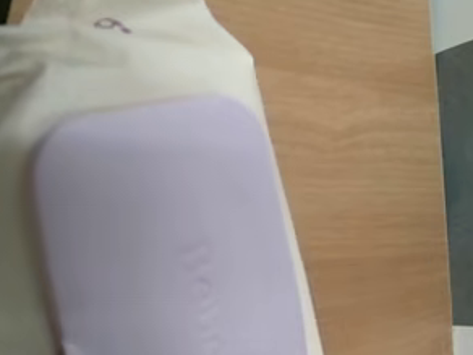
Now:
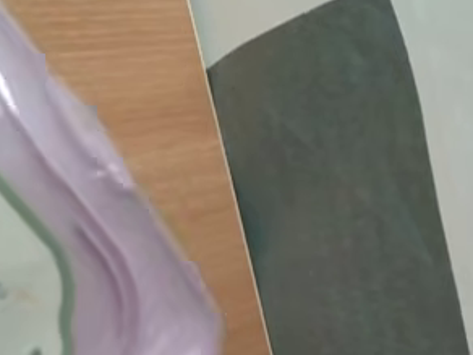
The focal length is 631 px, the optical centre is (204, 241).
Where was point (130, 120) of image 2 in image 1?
[385, 82]
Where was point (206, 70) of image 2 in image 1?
[435, 54]
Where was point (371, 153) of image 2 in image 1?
out of view
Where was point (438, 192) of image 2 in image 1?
out of view
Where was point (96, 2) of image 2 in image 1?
out of view
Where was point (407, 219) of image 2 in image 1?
out of view
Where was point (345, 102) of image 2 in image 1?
out of view
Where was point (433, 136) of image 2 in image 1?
out of view
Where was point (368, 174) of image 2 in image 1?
out of view
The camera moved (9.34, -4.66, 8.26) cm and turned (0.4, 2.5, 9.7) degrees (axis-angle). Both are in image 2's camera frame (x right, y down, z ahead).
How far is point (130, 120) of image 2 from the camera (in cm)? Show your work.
Match in image 1: (385, 82)
Lens distortion: small
Corrected for the turn = (385, 82) rotated by (-0.4, -2.5, -9.7) degrees = (327, 63)
Shift in x = 327 - 130 = 197 px
Pixels from centre = 327 - 204 = 123 px
Depth = (focal length × move right - pixels from centre × move ahead) / shift = (631 × 9.34 - 123 × 8.26) / 197 = (5893.54 - 1015.98) / 197 = 4877.56 / 197 = 24.8 cm
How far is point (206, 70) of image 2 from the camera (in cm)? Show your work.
Match in image 1: (435, 54)
Lens distortion: small
Corrected for the turn = (435, 54) rotated by (-0.4, -2.5, -9.7) degrees = (370, 28)
Shift in x = 370 - 206 = 164 px
Pixels from centre = 370 - 204 = 166 px
Depth = (focal length × move right - pixels from centre × move ahead) / shift = (631 × 9.34 - 166 × 8.26) / 164 = (5893.54 - 1371.16) / 164 = 4522.38 / 164 = 27.6 cm
